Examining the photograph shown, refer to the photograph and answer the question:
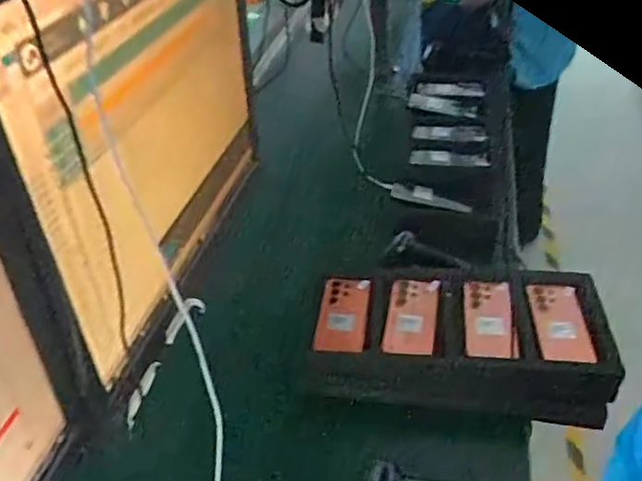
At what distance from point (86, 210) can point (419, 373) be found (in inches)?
24.46

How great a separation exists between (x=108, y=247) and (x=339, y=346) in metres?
0.568

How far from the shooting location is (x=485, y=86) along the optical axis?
4.232ft

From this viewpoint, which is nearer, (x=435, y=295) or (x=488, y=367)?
(x=488, y=367)

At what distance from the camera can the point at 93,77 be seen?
1.240ft

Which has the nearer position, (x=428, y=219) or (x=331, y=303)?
(x=331, y=303)

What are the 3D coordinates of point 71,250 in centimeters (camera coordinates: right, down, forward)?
(-15.5, 0.6, 37.9)

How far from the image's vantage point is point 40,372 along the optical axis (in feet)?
1.224

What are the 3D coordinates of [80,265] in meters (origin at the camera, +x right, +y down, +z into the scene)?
(-0.154, 0.016, 0.390)

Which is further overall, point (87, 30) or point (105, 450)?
point (105, 450)

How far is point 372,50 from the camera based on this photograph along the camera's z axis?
1.236 m

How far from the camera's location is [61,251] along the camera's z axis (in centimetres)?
37.0

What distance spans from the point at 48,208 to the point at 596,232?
181.2cm

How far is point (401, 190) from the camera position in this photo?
113.0 centimetres

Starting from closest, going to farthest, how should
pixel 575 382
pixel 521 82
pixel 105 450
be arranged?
1. pixel 105 450
2. pixel 575 382
3. pixel 521 82

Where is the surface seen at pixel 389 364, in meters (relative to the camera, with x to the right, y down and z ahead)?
(0.102, 0.184, 0.900)

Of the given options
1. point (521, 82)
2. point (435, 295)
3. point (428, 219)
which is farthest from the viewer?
point (521, 82)

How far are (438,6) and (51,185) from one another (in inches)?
44.64

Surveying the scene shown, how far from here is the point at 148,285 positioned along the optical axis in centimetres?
46.2

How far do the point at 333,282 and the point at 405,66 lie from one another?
27.59 inches

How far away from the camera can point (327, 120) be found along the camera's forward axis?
4.278ft

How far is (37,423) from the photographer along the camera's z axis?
380mm

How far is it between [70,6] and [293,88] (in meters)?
0.744
